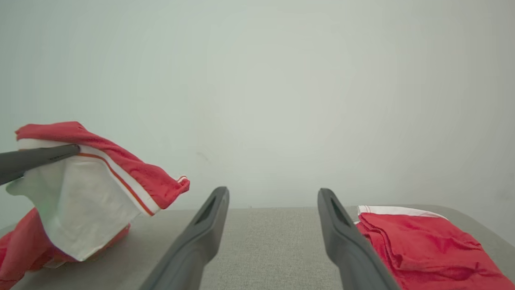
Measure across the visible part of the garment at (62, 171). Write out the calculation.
Real size ≈ 14.7 cm
Edge pixels: (44, 125), (95, 253)
Size in pixels = √((95 - 44)² + (253 - 125)²) = 138 px
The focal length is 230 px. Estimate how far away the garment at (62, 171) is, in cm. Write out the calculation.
Depth = focal length · real size / size in pixels = 230 · 14.7 / 138 = 24.5 cm
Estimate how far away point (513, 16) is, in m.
0.51
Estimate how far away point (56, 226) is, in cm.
23.3
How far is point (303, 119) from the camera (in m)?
0.62
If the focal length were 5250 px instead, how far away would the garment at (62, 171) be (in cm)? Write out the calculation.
Depth = focal length · real size / size in pixels = 5250 · 14.7 / 138 = 559.2 cm
